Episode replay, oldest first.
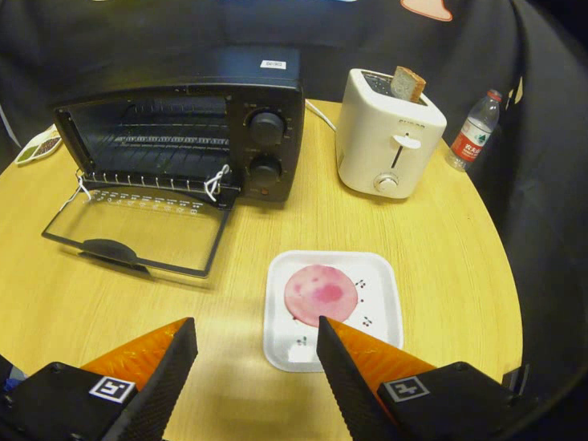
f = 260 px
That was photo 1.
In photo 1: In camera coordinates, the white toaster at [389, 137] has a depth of 295 millimeters.
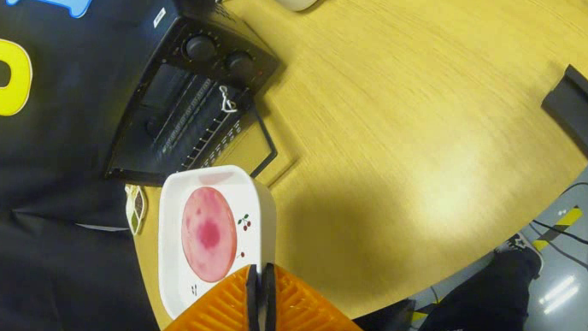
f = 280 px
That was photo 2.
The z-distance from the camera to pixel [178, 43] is 280 millimeters.
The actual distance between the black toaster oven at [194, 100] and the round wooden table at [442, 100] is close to 414 millimeters.
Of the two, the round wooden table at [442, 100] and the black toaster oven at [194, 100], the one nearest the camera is the round wooden table.
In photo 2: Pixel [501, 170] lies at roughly 196 millimeters from the camera.
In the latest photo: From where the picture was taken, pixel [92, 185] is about 789 millimeters away.
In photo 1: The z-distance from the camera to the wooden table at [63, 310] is 210 millimeters.
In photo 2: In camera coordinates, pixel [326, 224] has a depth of 318 millimeters.
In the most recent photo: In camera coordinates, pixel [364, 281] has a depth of 264 millimeters.
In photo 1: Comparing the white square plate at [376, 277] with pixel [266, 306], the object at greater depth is the white square plate at [376, 277].
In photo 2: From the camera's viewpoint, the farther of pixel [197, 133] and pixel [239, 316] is pixel [197, 133].
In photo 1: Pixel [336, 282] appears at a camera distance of 290 millimeters.
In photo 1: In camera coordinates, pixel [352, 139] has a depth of 332 millimeters.
